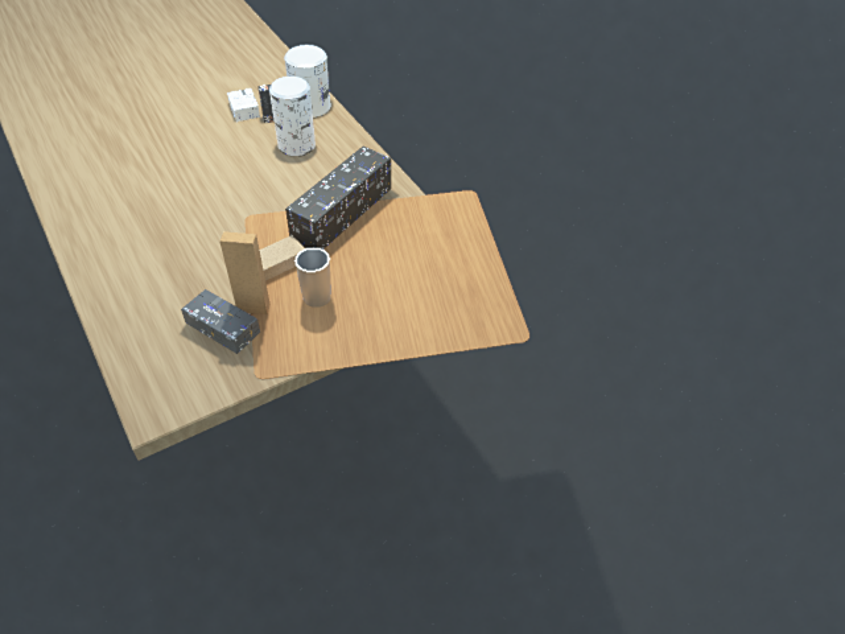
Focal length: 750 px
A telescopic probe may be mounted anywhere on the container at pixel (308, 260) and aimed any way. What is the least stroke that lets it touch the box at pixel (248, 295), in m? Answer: Approximately 0.045 m
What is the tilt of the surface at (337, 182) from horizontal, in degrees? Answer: Approximately 0°
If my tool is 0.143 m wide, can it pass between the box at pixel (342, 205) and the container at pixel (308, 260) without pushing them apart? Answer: No
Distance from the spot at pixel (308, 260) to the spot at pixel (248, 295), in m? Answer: Approximately 0.096 m
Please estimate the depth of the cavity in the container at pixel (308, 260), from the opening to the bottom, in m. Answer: Approximately 0.072 m
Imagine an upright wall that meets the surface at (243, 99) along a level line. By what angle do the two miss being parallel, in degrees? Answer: Approximately 90°
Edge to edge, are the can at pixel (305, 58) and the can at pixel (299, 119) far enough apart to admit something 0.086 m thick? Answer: No
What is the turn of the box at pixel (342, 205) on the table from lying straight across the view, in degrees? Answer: Approximately 56°
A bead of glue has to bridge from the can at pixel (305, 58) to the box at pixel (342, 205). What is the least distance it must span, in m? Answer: Approximately 0.197 m
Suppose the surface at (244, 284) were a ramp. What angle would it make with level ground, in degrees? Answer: Approximately 90°
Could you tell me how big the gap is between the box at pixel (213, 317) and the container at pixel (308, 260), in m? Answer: Approximately 0.078 m
